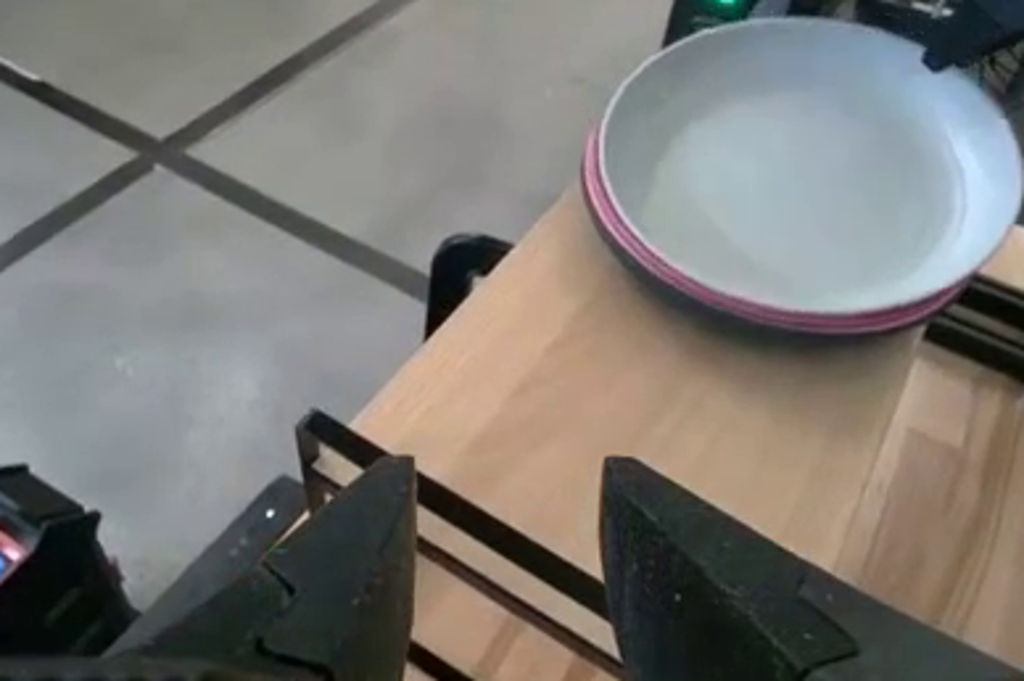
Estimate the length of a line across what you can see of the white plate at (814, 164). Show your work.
Physical size ≈ 19.7 cm
Edges: (603, 167), (1022, 167)
Size in the image = 1022 − 603 = 419 px
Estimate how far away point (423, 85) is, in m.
2.354
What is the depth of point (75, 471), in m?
1.491
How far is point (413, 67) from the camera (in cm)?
241.4
